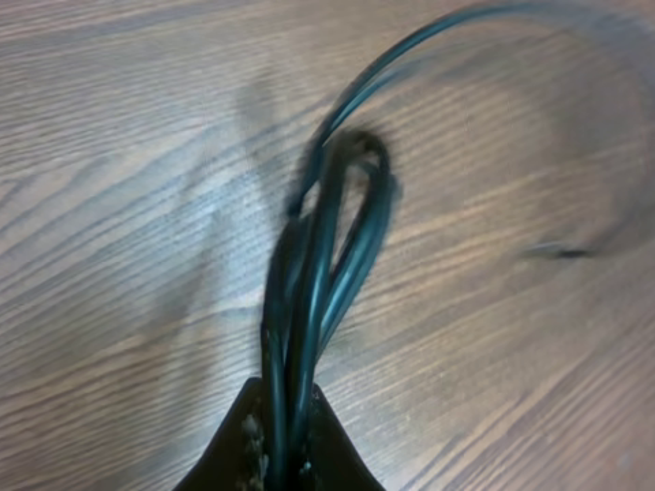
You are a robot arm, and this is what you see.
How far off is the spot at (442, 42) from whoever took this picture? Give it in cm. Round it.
~39 cm

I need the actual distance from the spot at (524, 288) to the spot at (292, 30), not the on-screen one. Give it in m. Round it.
~0.29 m

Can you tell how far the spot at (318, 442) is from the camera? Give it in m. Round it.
~0.07 m

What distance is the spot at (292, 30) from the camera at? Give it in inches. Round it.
~14 in

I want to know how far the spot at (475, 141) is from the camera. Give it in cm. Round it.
~39 cm

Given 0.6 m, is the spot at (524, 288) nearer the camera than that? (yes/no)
yes

